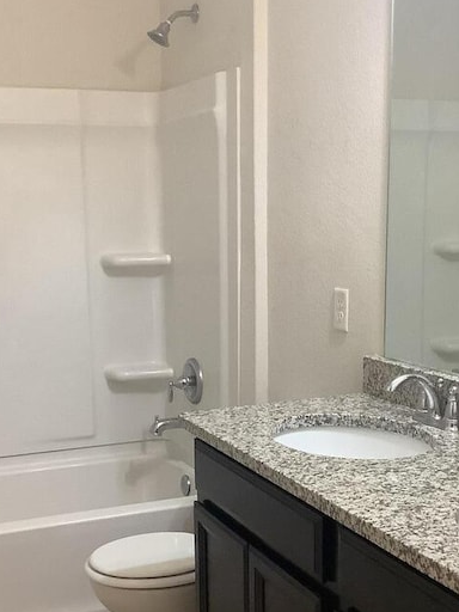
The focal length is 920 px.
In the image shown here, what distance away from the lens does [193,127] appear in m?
3.23

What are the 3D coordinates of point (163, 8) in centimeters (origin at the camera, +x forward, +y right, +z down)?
(355, -25, -112)

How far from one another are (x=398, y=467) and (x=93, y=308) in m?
2.07

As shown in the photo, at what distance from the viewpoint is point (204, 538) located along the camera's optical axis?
2117 mm

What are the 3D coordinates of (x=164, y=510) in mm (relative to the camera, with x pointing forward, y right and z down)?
(2976, -215, 676)

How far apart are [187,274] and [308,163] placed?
937 millimetres

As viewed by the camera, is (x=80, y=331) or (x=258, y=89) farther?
(x=80, y=331)

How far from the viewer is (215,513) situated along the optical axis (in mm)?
2070

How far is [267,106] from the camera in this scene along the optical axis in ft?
9.16

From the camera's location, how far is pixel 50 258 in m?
3.51

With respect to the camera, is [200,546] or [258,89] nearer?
[200,546]

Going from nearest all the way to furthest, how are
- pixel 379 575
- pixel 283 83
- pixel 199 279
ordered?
1. pixel 379 575
2. pixel 283 83
3. pixel 199 279

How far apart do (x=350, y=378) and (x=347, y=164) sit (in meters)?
0.56

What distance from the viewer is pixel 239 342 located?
117 inches

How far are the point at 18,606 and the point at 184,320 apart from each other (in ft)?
3.92

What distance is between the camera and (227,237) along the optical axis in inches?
119

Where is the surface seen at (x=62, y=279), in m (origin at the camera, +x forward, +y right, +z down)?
(3.53, -0.64, -0.10)

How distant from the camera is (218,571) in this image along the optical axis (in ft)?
6.74

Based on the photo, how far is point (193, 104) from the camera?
10.5 feet

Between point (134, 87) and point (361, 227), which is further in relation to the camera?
point (134, 87)

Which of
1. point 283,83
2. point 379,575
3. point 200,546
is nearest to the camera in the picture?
point 379,575

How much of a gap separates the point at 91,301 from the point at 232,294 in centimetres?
80

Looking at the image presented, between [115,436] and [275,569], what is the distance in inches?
77.2
